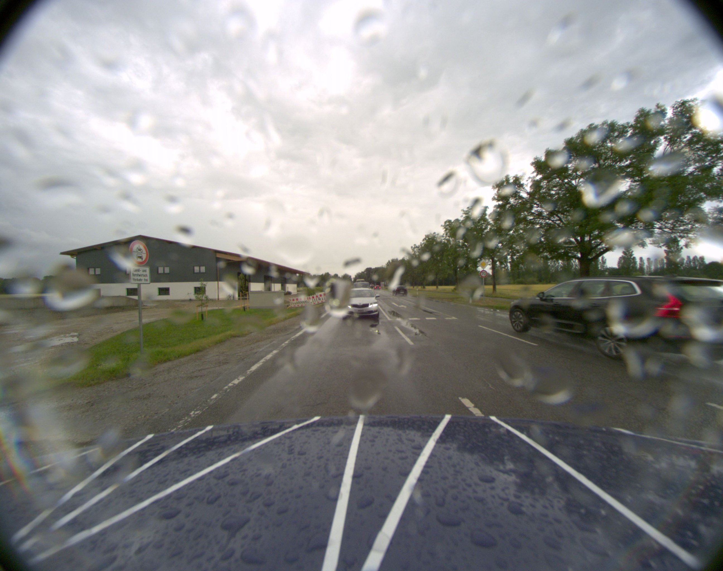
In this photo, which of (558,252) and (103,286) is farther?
(103,286)

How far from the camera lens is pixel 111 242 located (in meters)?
39.9

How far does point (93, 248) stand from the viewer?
4038cm

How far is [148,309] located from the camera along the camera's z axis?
82.5ft

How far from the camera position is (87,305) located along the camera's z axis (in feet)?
88.1

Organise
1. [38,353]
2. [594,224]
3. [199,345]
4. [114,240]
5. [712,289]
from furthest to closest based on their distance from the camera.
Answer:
[114,240] → [594,224] → [38,353] → [199,345] → [712,289]

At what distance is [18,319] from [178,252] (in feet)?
75.8

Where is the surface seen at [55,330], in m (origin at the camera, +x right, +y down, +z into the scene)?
(-17.32, 2.36, 14.32)

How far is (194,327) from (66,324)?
10156 millimetres

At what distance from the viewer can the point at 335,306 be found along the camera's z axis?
21.0m

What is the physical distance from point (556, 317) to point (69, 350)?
16034 mm

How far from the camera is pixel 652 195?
13.2 m

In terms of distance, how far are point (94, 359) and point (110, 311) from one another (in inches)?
836

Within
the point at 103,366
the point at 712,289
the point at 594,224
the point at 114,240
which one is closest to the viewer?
the point at 712,289

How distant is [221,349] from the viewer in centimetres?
750

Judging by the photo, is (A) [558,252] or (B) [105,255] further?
(B) [105,255]

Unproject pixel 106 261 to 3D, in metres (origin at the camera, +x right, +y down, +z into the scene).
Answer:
(-41.41, -4.38, 40.94)

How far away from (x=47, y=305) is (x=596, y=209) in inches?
1924

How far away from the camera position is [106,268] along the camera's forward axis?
40951 mm

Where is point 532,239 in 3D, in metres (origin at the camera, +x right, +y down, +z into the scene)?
(14.46, -4.14, 21.69)

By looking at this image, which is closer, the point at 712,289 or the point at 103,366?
the point at 712,289

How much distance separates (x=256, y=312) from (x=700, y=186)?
90.1 feet

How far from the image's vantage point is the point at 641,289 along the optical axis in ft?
15.2
